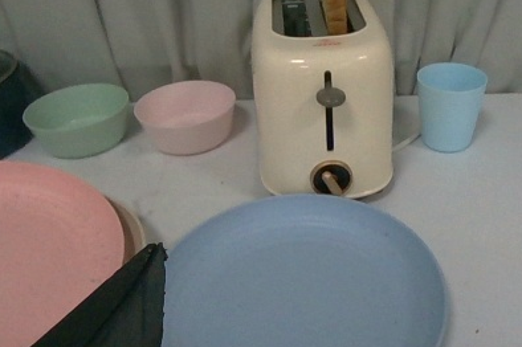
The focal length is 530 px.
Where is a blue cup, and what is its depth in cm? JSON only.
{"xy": [459, 107], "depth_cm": 56.9}
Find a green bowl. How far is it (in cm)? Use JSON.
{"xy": [82, 134], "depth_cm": 59.1}
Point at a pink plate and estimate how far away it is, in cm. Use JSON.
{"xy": [3, 244], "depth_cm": 47.7}
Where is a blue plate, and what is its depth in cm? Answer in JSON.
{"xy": [306, 299], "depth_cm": 41.6}
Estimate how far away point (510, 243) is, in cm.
47.3
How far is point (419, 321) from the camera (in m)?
0.389
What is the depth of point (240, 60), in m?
0.674
